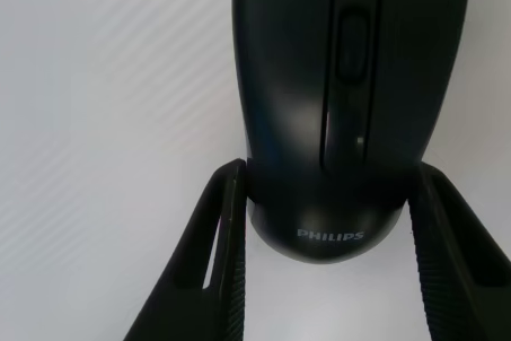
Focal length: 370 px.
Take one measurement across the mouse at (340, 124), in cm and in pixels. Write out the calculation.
Actual size ≈ 5.2 cm
Endpoints: (245, 124), (434, 124)
Size in pixels = 434 − 245 = 189 px
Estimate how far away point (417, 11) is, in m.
0.09
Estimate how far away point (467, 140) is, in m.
0.16
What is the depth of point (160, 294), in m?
0.08
